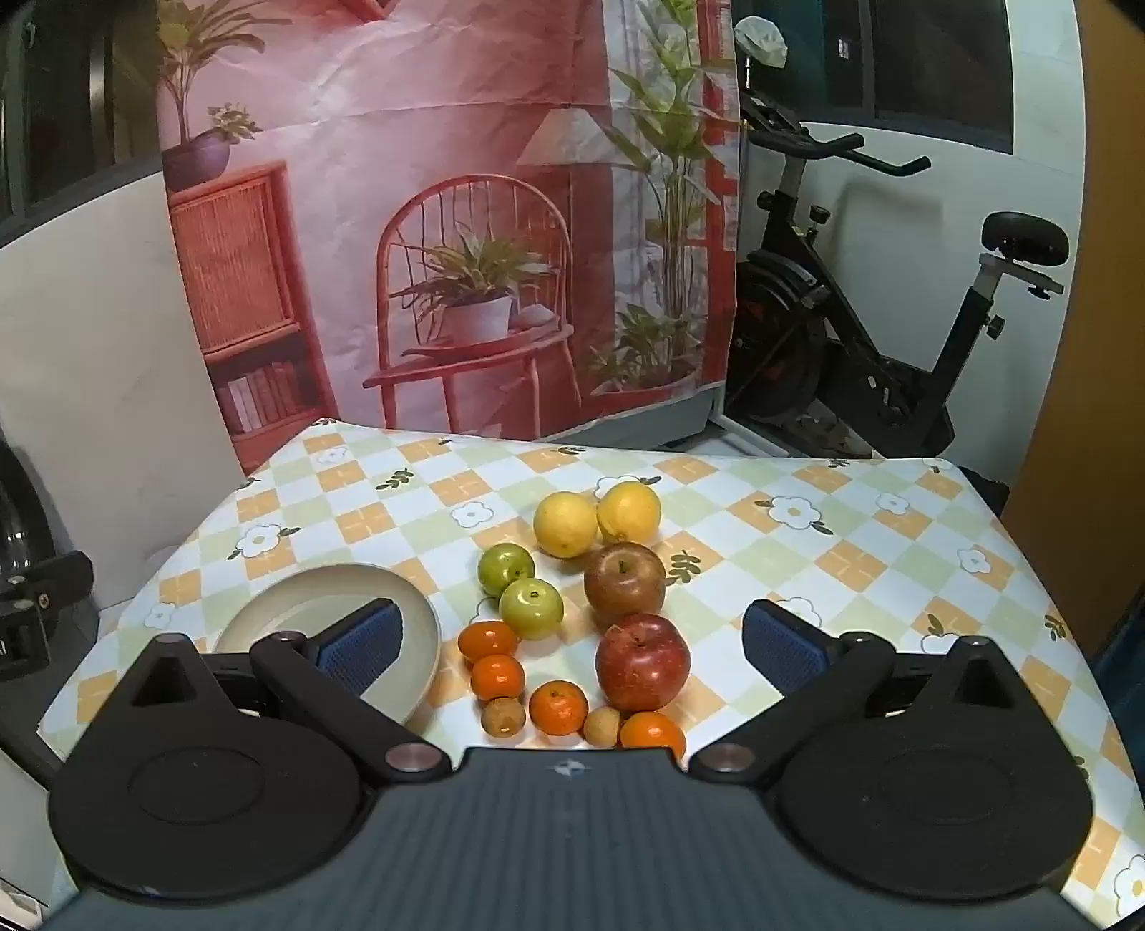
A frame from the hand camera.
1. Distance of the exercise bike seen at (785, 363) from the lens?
Around 138.8 cm.
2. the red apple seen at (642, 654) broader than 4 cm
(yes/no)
Yes.
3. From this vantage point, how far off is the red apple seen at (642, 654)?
Around 31.3 cm.
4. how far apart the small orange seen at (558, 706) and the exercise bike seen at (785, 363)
Around 131.4 cm.
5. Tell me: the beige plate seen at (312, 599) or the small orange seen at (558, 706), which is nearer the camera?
The small orange.
